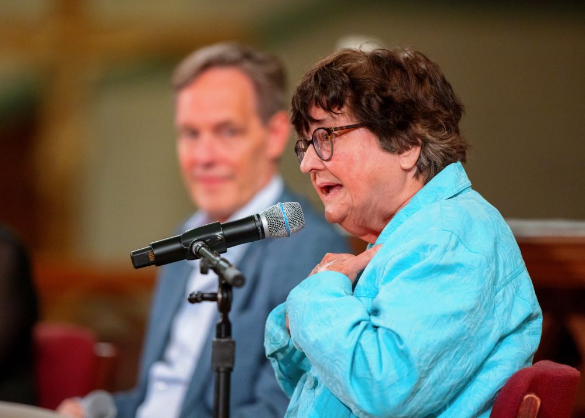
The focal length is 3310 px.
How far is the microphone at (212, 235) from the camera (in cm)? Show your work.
Edge pixels: (130, 259), (302, 215)
Actual size parallel to the image plane ≈ 26.0 cm
Size in the image = sqrt((302 - 130)^2 + (259 - 215)^2) = 178 px
Depth = focal length * actual size / size in the image = 3310 * 26.0 / 178 = 483.5 cm
